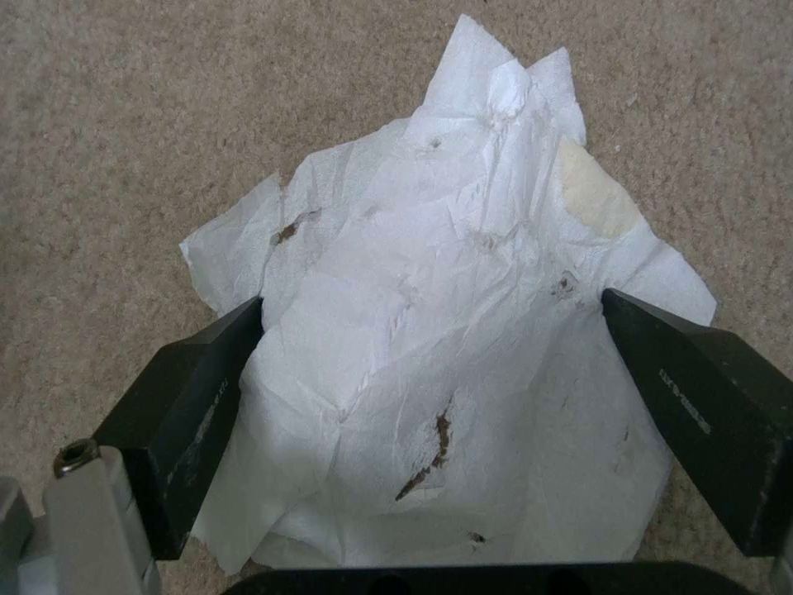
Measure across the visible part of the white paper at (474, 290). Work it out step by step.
Physical span ≈ 14.0 cm
Opposite edges: (204, 299), (702, 283)
Span in the image = √((702 − 204)² + (299 − 283)²) = 498 px
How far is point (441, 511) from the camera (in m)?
0.097
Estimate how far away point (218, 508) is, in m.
0.101
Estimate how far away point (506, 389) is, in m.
0.100
